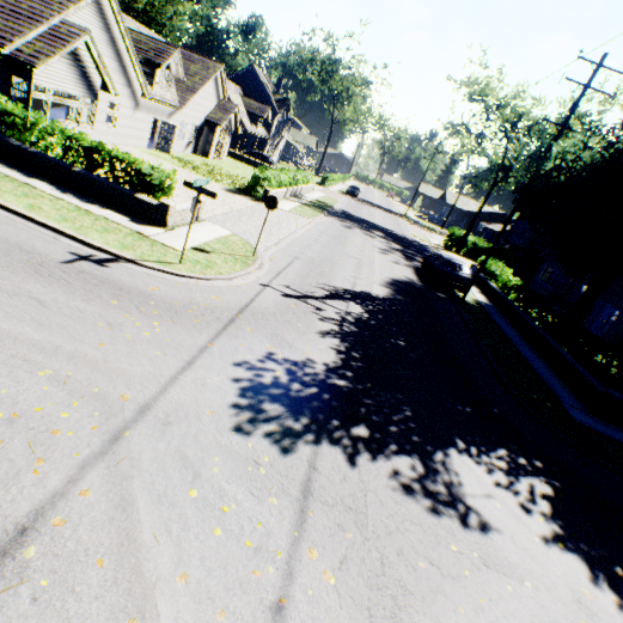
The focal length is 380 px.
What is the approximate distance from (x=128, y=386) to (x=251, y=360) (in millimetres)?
2610

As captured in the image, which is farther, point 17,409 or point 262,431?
point 262,431

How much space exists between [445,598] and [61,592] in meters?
4.37

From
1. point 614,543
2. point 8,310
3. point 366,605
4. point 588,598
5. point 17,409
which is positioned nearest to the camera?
point 366,605

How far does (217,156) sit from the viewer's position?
38.7 meters

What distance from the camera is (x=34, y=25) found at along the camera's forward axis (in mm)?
15407

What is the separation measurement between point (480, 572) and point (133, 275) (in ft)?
29.5

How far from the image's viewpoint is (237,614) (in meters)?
3.91

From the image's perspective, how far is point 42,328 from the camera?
642cm

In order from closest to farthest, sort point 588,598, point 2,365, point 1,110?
1. point 2,365
2. point 588,598
3. point 1,110

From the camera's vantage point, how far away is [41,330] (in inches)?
250

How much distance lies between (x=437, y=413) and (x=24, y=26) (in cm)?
2157

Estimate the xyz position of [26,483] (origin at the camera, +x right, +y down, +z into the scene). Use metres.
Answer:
(-3.14, 1.89, 4.17)

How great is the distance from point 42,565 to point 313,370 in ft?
19.0

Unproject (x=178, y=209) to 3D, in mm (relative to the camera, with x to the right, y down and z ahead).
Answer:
(-4769, -3659, 13439)

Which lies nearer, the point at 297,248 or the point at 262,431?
the point at 262,431

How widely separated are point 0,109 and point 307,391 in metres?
15.3

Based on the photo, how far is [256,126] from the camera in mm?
48001

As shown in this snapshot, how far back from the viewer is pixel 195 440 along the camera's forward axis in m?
5.61

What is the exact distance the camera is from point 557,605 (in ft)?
18.4

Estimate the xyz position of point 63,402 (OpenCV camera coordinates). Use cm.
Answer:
(-347, 126, 528)

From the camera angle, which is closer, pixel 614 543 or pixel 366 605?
pixel 366 605

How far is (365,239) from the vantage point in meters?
27.5
